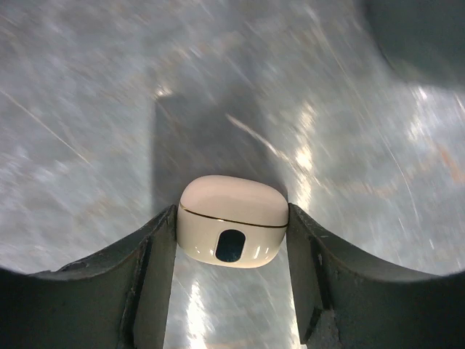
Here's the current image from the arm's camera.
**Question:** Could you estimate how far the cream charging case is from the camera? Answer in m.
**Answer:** 0.126

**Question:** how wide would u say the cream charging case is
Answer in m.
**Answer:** 0.051

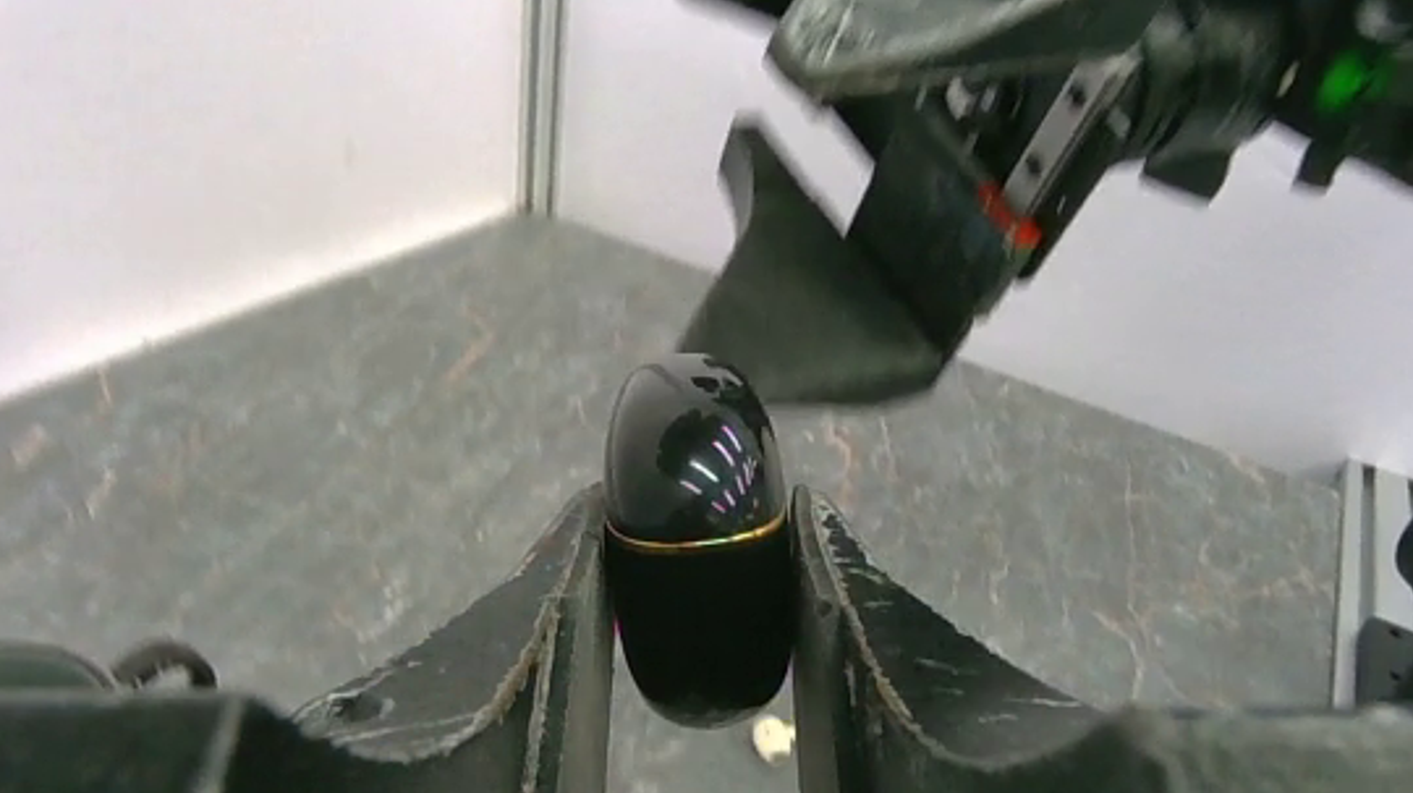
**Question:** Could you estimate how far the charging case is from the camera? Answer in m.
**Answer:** 0.121

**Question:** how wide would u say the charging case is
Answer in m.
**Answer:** 0.023

